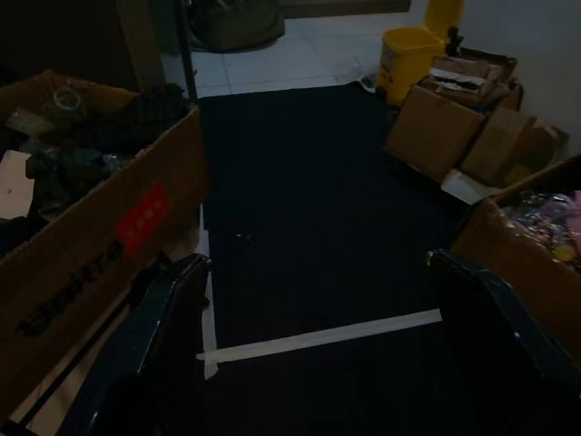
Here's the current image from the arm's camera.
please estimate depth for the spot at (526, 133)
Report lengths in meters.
0.994m

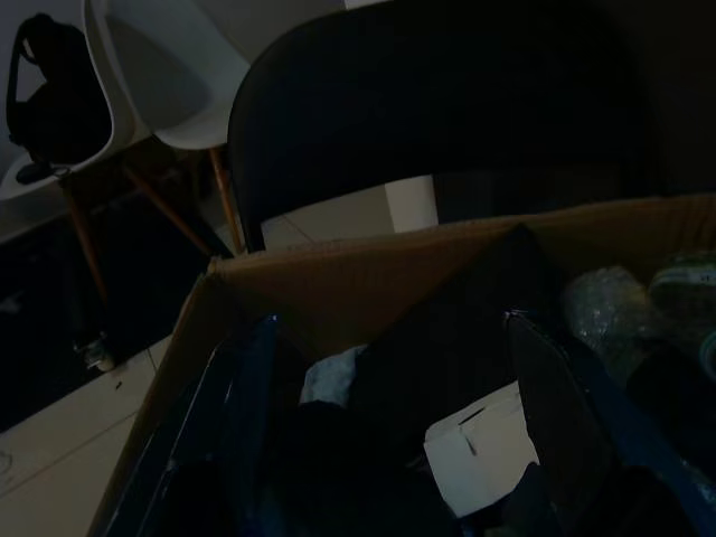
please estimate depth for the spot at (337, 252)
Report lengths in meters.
0.366m

